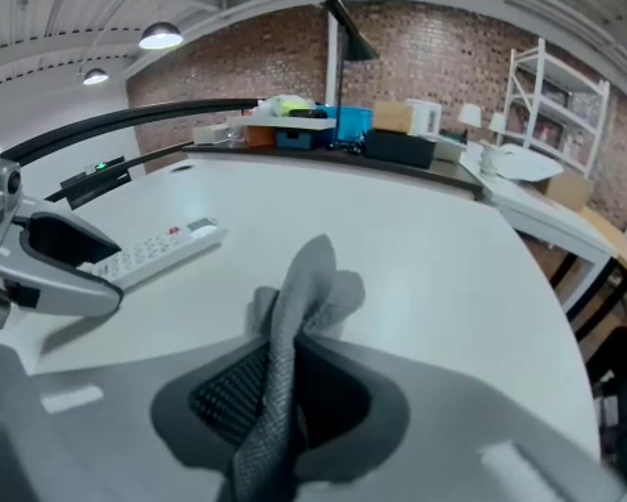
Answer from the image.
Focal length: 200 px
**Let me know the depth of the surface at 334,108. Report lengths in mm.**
Somewhere near 707 millimetres.

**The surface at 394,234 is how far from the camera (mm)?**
Roughly 218 millimetres.

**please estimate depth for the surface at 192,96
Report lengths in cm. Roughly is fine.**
About 255 centimetres.

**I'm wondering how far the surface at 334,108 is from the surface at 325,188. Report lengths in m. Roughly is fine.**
Best guess: 0.63 metres.

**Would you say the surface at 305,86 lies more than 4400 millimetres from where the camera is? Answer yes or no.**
no

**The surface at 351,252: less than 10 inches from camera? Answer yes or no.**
yes

